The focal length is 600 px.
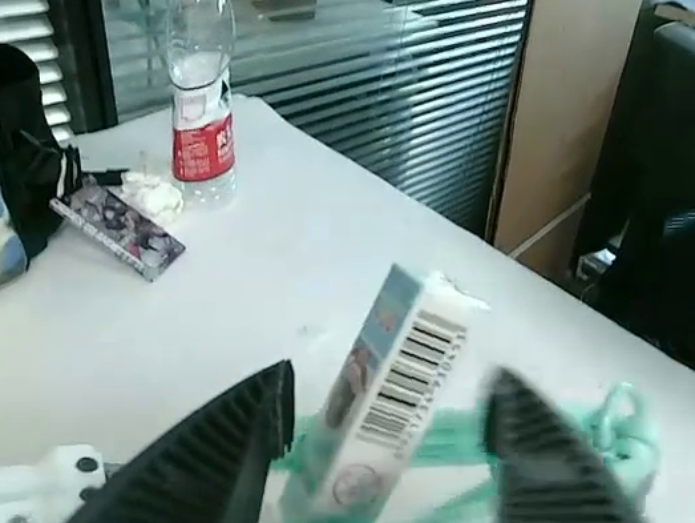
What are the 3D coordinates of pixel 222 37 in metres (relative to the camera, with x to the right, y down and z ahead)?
(-0.098, -0.175, 0.477)

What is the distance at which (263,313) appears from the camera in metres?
0.458

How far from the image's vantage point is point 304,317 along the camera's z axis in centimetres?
45.9

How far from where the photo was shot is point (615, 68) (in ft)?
4.091

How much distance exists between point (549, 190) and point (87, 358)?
3.511ft

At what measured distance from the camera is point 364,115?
3.241ft

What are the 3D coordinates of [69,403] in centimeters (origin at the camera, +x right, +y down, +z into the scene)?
(-17.6, 9.0, 37.7)

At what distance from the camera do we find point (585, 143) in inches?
50.85

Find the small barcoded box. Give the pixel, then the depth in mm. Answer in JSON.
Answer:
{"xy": [383, 382], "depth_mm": 129}

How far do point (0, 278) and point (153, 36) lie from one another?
1.209ft

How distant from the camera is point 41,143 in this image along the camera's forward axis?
43.9 cm

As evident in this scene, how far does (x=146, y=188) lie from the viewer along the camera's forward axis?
506 mm

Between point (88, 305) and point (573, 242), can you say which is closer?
point (88, 305)

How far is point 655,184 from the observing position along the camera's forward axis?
1.863ft

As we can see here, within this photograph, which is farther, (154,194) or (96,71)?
(96,71)

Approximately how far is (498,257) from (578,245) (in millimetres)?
1078

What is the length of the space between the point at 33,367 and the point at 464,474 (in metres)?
0.288

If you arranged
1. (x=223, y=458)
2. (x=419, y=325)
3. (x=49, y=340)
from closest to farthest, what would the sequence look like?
(x=223, y=458) < (x=419, y=325) < (x=49, y=340)
